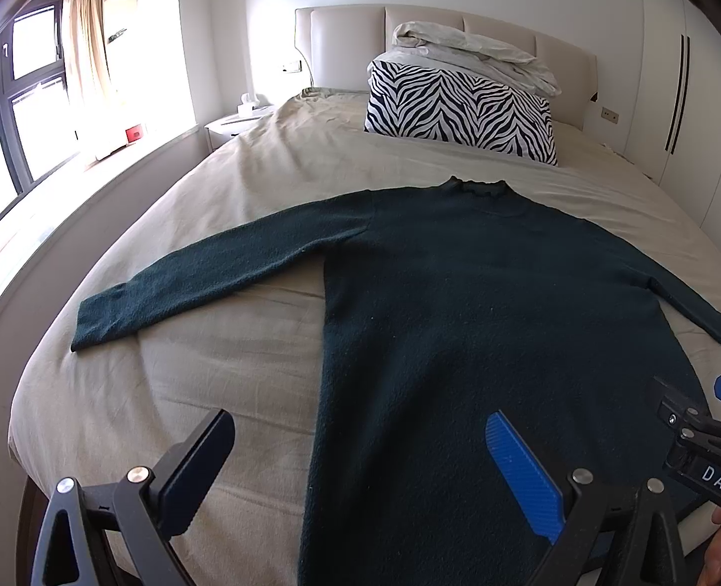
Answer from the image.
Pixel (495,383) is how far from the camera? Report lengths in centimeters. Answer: 24.3 cm
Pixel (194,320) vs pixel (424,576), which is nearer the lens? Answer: pixel (424,576)
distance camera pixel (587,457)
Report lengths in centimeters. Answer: 17.9 cm
